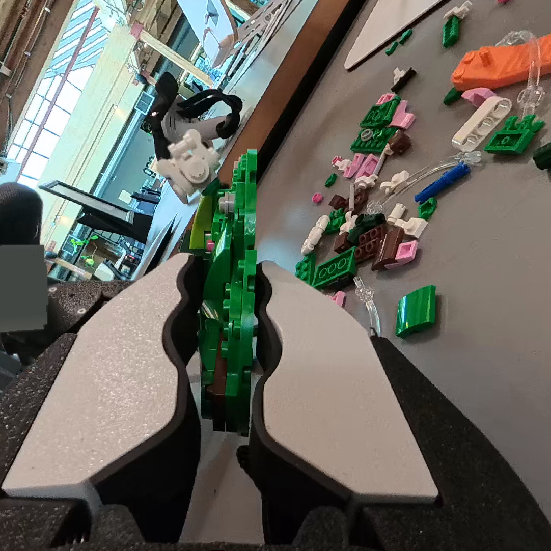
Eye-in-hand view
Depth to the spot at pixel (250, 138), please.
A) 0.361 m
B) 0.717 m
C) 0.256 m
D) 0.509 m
D) 0.509 m
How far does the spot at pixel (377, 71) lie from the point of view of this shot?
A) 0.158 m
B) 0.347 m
B) 0.347 m
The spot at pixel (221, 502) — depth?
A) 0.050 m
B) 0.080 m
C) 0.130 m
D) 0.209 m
D) 0.209 m
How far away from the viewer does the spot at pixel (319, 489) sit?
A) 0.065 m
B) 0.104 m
A) 0.065 m
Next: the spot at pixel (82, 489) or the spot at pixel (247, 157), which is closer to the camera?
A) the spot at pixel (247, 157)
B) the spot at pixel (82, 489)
B) the spot at pixel (82, 489)
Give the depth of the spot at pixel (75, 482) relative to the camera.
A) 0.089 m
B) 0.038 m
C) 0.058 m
C) 0.058 m
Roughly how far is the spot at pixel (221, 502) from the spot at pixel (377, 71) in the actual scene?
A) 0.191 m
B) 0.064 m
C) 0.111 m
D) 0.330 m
D) 0.330 m
